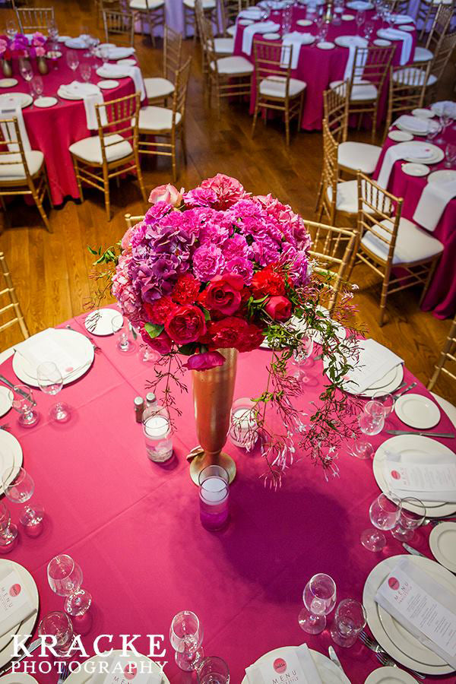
<question>Estimate the depth separation of the white chair cushion at [404, 243] relative to the white dinner plate at [70, 346].</question>
<answer>The gap is 4.3 feet.</answer>
<question>what's the real distance the wine glass at [68, 584] to the white chair cushion at [404, 243]</question>
<answer>Best guess: 8.4 feet.</answer>
<question>The tall gold vase at [214, 414] from the water goblet at [317, 603], distance?</question>
<answer>roughly 1.7 feet</answer>
<question>I want to know how far the spot at [276, 573] is from the silver fork at [382, 653].</question>
<answer>They're about 1.0 feet apart.</answer>
<question>How far into the scene is the water goblet at [317, 603], counting from the camera?</question>
<answer>About 5.5 feet from the camera.</answer>
<question>Nearer to camera: the silver fork at [382, 653], or the spot at [87, 393]?</question>
<answer>The silver fork at [382, 653] is closest.</answer>
